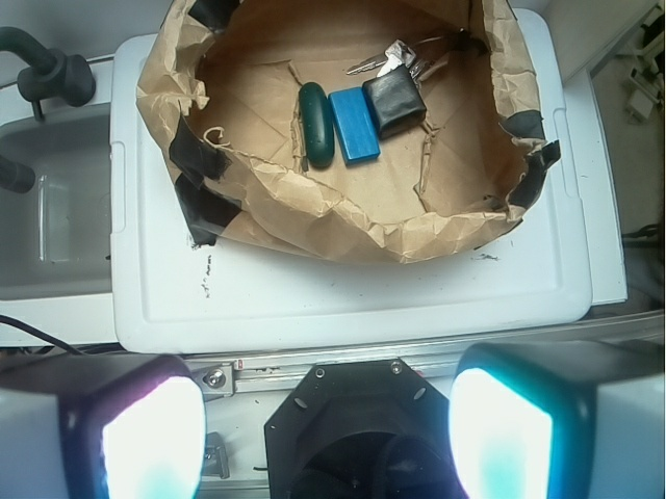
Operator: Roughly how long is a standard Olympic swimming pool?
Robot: About 50 metres
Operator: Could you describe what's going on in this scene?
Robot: A crumpled brown paper bag with black tape on its rim sits open on a white plastic surface, holding a few small items and some keys. A grey sink basin with a dark tap is off to the left. Two gripper fingers with bright, glowing patches show at the bottom.
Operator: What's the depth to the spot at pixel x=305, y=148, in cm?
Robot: 28.7 centimetres
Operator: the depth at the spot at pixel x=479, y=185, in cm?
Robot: 28.4 centimetres
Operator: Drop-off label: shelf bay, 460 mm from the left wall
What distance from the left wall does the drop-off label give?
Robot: The label gives 460 mm from the left wall.
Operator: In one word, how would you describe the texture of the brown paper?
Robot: Crumpled
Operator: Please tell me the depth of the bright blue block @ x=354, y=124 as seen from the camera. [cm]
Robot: 28.7 centimetres
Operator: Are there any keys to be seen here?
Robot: Yes, there are.
